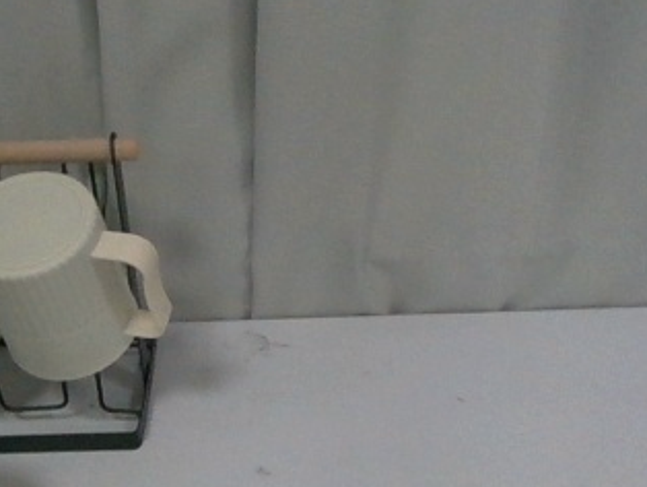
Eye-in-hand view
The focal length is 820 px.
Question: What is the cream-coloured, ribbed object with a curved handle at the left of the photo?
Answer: A mug

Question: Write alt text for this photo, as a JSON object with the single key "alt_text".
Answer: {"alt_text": "A cream mug tilted upside down on a black wire rack with a wooden bar, on a pale surface in front of a grey curtain."}

Question: The grey curtain at pixel column 466, row 38 is less than 65 centimetres from camera, true? Answer yes or no.
Answer: Yes.

Question: How much distance lies between the spot at pixel column 610, row 128 and the grey curtain at pixel column 466, row 38, point to point in cm?
Answer: About 11.8 centimetres apart.

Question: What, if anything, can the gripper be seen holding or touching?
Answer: Nothing; no gripper is visible

Question: Tell me how far into the scene the spot at pixel column 202, row 355 sits, measured from the camera. Measure in cm.
Answer: Depth: 58.7 centimetres.

